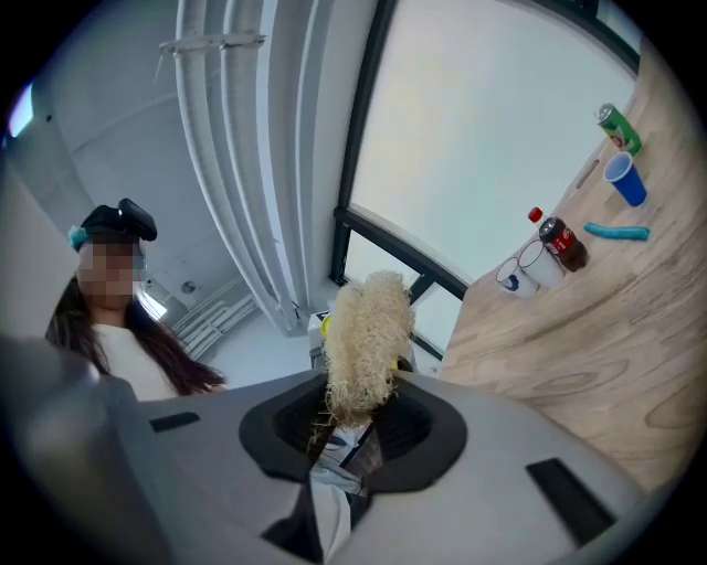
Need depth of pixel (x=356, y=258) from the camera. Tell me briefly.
The distance between the lens and pixel (x=356, y=258) is 1.58 m.
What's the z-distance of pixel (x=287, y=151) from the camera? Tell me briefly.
The range from the camera to pixel (x=287, y=151) is 0.81 m.
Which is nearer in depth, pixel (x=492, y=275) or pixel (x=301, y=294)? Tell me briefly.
Comparing pixel (x=492, y=275) with pixel (x=301, y=294), the nearer to the camera is pixel (x=492, y=275).
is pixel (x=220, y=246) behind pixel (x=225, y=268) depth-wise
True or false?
false
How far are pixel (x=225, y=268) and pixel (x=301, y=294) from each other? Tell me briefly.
The actual distance between pixel (x=225, y=268) and pixel (x=301, y=294) is close to 1.37 m.
